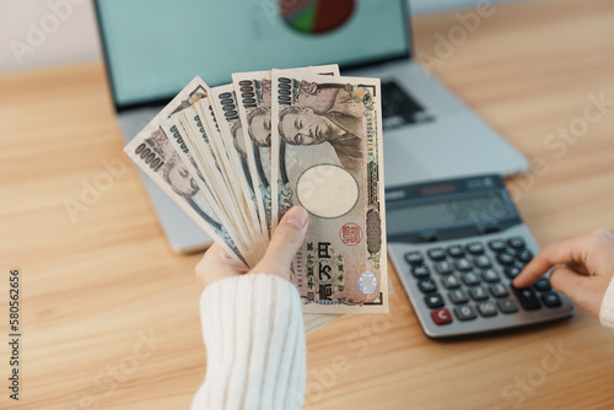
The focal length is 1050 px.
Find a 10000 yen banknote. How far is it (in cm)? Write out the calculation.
Position in the image: (333, 188)
Edge pixels: (316, 75), (350, 311)
Size in pixels = √((350 − 316)² + (311 − 75)²) = 238 px
Real size ≈ 17.9 cm
Distance from the camera = focal length × real size / size in pixels = 1050 × 17.9 / 238 = 79.0 cm
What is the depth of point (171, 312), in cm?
85.0
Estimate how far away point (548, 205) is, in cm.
95.3
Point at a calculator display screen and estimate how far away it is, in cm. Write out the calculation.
Position in the image: (448, 212)
Edge pixels: (387, 221), (510, 206)
Size in pixels = √((510 − 387)² + (221 − 206)²) = 124 px
Real size ≈ 10.6 cm
Distance from the camera = focal length × real size / size in pixels = 1050 × 10.6 / 124 = 89.8 cm
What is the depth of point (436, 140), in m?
1.025
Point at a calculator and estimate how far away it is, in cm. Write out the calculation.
Position in the image: (467, 258)
Edge pixels: (400, 187), (531, 324)
Size in pixels = √((531 − 400)² + (324 − 187)²) = 190 px
Real size ≈ 15.5 cm
Distance from the camera = focal length × real size / size in pixels = 1050 × 15.5 / 190 = 85.7 cm
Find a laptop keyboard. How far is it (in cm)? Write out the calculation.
Position in the image: (400, 107)
Edge pixels: (382, 92), (424, 122)
Size in pixels = √((424 − 382)² + (122 − 92)²) = 52 px
Real size ≈ 5.2 cm
Distance from the camera = focal length × real size / size in pixels = 1050 × 5.2 / 52 = 105.0 cm
